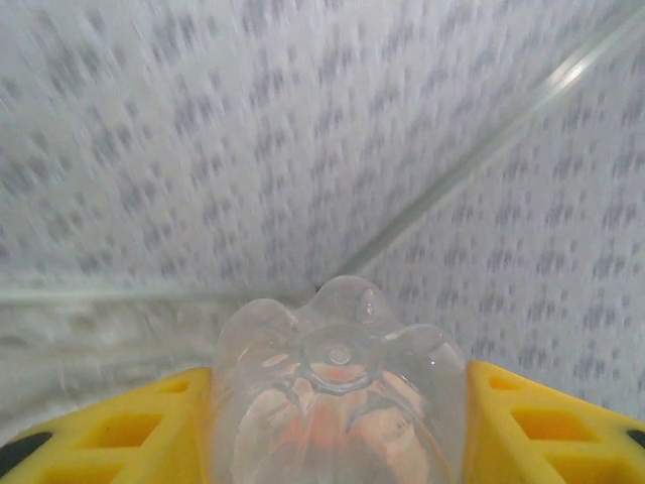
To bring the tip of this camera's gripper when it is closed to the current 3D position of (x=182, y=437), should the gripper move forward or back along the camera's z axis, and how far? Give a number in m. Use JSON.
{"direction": "back", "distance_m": 0.028}

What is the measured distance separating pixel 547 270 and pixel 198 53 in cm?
65.4

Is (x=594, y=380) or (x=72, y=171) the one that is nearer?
(x=72, y=171)

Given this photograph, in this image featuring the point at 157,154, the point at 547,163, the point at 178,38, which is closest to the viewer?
the point at 178,38

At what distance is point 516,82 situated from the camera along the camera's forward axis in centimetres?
67.6

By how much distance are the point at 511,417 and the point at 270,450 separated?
49 mm

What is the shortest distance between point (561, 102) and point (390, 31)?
42.5 cm

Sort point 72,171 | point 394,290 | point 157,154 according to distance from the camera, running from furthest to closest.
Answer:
1. point 394,290
2. point 157,154
3. point 72,171

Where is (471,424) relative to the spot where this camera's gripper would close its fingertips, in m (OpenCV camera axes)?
(0.025, -0.002, -0.022)

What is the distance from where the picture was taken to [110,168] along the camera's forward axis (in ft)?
1.405

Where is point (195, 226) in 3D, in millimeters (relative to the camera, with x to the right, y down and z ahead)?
(-192, -24, 573)

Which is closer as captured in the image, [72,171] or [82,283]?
[72,171]

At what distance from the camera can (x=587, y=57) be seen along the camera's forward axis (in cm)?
68.3

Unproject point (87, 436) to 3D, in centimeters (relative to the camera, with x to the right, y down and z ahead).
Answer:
(-3.8, 3.1, 6.2)

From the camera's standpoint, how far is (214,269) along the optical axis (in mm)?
689

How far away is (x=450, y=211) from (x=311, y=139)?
39.5 cm

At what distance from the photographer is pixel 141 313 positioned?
1.868 feet

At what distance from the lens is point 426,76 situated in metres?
0.555

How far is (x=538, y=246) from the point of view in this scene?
71.4cm

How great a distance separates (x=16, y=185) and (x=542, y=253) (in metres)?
0.771

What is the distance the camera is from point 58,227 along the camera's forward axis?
0.455 meters

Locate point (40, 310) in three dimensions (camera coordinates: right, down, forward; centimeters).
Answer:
(-34.9, 8.2, 47.6)

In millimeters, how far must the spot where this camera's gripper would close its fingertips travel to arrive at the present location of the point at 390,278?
810

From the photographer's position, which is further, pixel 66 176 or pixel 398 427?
pixel 66 176

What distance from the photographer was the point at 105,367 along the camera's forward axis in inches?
19.05

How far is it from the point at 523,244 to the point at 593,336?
18.9cm

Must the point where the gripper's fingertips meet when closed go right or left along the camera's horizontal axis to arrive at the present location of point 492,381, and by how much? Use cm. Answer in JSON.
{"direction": "right", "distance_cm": 3.1}
